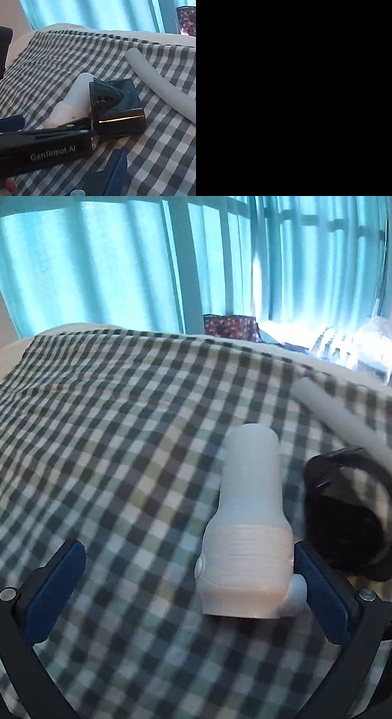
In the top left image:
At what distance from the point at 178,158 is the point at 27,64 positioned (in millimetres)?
387

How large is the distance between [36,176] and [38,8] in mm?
709

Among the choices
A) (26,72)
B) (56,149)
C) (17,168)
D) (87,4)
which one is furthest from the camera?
(87,4)

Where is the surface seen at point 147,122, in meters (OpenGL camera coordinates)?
(0.048, -0.024, -0.201)

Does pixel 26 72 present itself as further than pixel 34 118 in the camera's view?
Yes

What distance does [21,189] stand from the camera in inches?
8.37

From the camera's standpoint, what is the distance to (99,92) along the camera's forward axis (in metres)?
0.20

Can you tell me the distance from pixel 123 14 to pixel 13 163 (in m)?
0.90

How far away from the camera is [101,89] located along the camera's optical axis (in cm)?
20.3

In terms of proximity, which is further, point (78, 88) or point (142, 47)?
point (142, 47)

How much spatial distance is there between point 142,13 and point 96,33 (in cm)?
69.3

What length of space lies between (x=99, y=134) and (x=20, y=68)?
336 millimetres

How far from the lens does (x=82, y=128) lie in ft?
0.65

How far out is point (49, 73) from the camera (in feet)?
1.21

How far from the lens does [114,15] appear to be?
35.03 inches

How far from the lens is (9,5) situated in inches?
22.90

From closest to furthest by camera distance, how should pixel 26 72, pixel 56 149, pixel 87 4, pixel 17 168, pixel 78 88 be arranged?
1. pixel 17 168
2. pixel 56 149
3. pixel 78 88
4. pixel 26 72
5. pixel 87 4

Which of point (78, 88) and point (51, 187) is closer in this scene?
point (51, 187)

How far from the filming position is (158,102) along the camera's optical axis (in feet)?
0.69

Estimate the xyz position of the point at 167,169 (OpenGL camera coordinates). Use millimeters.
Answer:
(53, -58, -156)

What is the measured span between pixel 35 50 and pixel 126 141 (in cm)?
37.5

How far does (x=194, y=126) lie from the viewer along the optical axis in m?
0.17

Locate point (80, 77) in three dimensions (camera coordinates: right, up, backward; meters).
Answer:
(-0.022, 0.025, -0.269)
